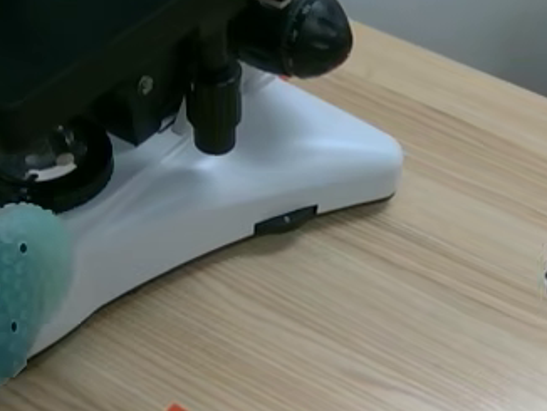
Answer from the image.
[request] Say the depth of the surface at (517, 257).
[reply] Roughly 42.1 cm from the viewpoint.
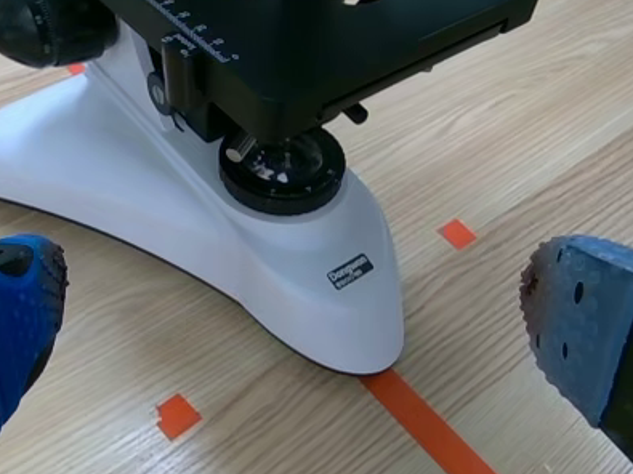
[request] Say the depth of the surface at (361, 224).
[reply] Roughly 33.2 cm from the viewpoint.
